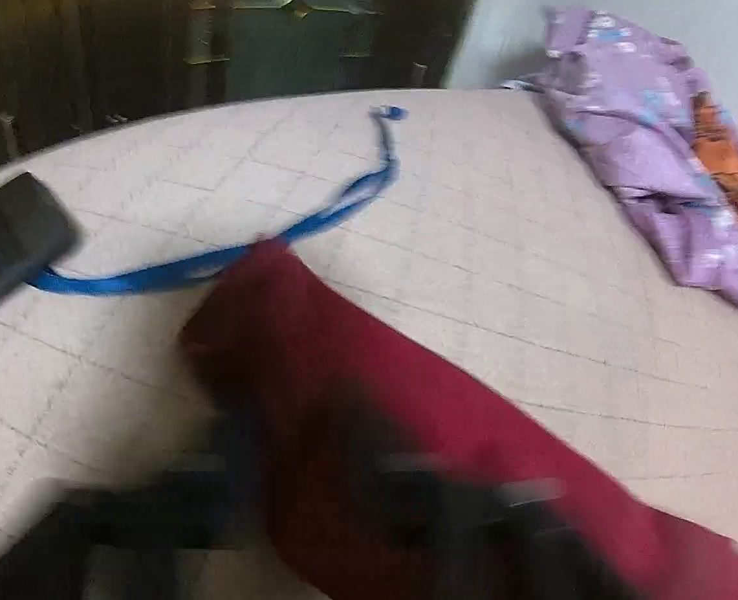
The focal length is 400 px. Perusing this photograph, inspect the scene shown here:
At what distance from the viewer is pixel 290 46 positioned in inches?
21.17

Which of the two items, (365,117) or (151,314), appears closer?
(151,314)

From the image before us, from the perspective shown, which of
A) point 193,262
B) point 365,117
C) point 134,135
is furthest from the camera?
point 365,117

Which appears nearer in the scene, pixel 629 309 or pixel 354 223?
pixel 354 223

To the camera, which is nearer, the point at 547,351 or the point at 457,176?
the point at 547,351

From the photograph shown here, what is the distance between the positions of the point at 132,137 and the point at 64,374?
14.6 centimetres

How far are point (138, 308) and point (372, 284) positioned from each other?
0.311ft

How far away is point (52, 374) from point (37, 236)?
63 millimetres

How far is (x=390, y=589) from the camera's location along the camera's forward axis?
0.08m

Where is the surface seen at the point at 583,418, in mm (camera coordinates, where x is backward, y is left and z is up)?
(-165, -104, -55)

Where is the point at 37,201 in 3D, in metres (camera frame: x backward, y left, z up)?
(-0.128, 0.145, 0.044)

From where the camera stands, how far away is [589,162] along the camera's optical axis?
330 mm

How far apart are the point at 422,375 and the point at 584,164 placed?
1.039 ft

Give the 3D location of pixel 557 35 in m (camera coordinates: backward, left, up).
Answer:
(-0.418, -0.279, 0.351)

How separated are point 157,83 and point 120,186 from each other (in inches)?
16.33

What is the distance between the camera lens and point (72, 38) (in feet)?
1.03

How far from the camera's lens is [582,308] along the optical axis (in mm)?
212

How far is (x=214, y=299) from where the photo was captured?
13.3cm

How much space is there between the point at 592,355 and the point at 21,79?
63.9cm

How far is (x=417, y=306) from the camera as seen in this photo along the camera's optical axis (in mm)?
170

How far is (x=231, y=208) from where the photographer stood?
17.1 centimetres

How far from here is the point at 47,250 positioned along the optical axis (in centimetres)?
11.9

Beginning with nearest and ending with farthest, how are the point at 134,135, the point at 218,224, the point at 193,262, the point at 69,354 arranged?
the point at 69,354
the point at 193,262
the point at 218,224
the point at 134,135
